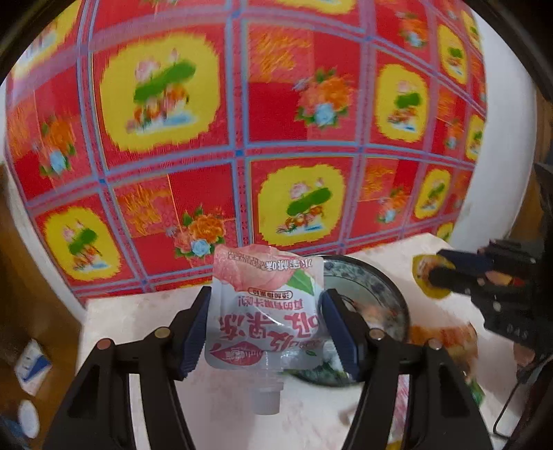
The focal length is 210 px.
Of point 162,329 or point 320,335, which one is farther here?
point 320,335

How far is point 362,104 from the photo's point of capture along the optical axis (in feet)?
0.633

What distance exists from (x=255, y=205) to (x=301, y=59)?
0.552 ft

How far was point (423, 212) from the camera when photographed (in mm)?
339

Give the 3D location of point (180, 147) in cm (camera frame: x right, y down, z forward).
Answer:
(-8.2, -8.3, 17.6)

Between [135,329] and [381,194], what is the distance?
1.234 ft

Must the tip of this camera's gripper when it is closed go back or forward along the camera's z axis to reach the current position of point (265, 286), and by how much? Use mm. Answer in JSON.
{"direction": "back", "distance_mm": 18}

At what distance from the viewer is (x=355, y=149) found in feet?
0.743

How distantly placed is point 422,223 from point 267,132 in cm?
37.3

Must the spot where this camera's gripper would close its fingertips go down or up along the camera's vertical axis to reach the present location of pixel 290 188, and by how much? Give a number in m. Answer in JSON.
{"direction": "up", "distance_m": 0.088}

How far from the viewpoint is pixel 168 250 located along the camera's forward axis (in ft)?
0.776

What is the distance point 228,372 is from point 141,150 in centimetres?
22.6

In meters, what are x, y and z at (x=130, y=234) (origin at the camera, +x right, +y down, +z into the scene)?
(-0.159, -0.001, 0.209)

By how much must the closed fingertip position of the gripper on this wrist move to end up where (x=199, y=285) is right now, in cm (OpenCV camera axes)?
(-9.2, 3.2, 14.2)

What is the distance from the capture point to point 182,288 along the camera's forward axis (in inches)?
10.03

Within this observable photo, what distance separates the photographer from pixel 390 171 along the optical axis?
0.850 ft

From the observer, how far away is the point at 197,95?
151mm

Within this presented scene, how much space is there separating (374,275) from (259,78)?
0.262 meters

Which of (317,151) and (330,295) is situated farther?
(317,151)

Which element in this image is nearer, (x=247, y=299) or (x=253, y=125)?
(x=247, y=299)

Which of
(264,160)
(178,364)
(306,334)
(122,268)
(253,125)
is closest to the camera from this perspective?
(178,364)

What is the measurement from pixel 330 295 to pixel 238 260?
5.5cm

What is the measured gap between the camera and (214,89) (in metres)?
0.153

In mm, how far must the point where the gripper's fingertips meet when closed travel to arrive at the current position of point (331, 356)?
85

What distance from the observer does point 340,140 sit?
0.216 metres

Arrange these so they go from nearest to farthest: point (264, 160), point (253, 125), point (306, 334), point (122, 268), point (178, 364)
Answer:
point (178, 364)
point (306, 334)
point (253, 125)
point (264, 160)
point (122, 268)

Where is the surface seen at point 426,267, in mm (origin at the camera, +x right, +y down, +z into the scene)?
(137, 28, 144)
